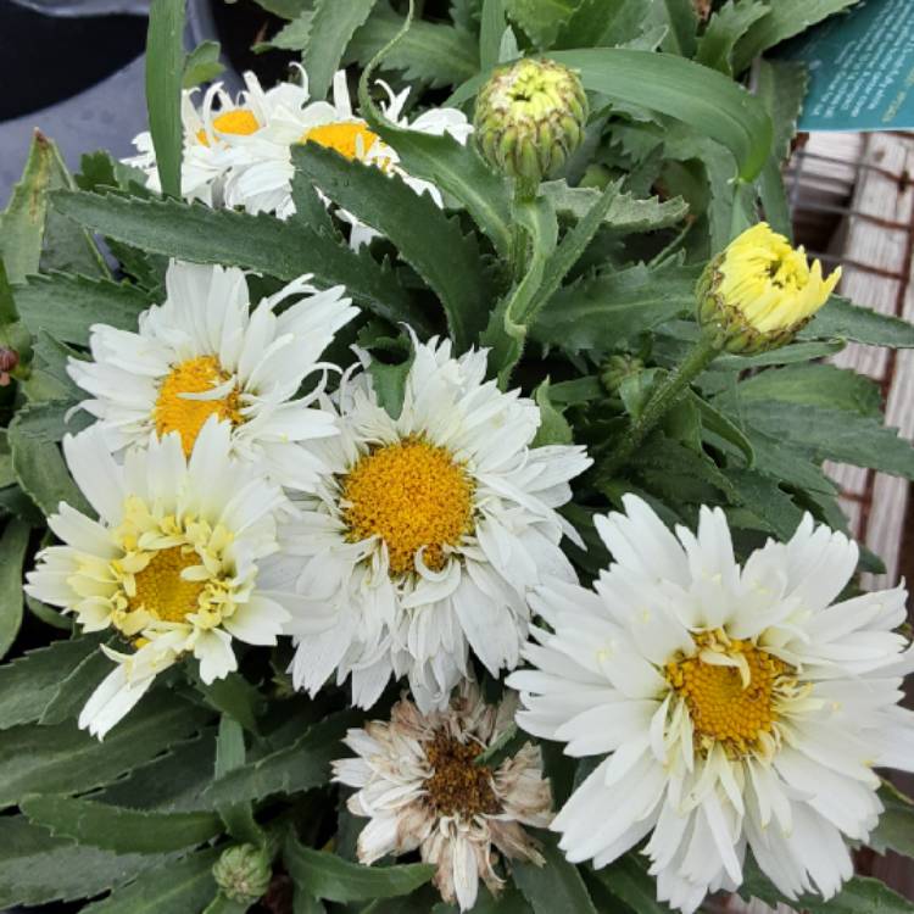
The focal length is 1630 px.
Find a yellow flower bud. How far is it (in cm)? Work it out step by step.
Pixel: (761, 291)
Endpoints: (698, 322), (839, 268)
Size in the image = sqrt((839 - 698)**2 + (322 - 268)**2) = 151 px
Actual size ~ 2.8 cm
Depth = focal length * actual size / size in the image = 1630 * 2.8 / 151 = 30.2 cm
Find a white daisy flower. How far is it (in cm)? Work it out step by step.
Pixel: (427, 529)
Endpoints: (361, 704), (485, 354)
Size in the image = sqrt((485 - 361)**2 + (704 - 354)**2) = 371 px
Actual size ~ 7.6 cm
Depth = focal length * actual size / size in the image = 1630 * 7.6 / 371 = 33.4 cm
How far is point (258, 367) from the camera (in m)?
0.32
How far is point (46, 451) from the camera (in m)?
0.39
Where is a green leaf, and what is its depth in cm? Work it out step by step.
Pixel: (244, 247)
Endpoints: (57, 196), (419, 310)
Size in the image = sqrt((419 - 57)**2 + (310 - 196)**2) = 380 px
Actual size ~ 8.0 cm
Depth = focal length * actual size / size in the image = 1630 * 8.0 / 380 = 34.3 cm
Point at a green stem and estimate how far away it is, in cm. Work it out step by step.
Pixel: (662, 402)
Endpoints: (602, 477), (714, 336)
Size in the image = sqrt((714 - 602)**2 + (477 - 336)**2) = 180 px
Actual size ~ 3.7 cm
Depth = focal length * actual size / size in the image = 1630 * 3.7 / 180 = 33.5 cm
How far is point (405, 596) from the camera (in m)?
0.33
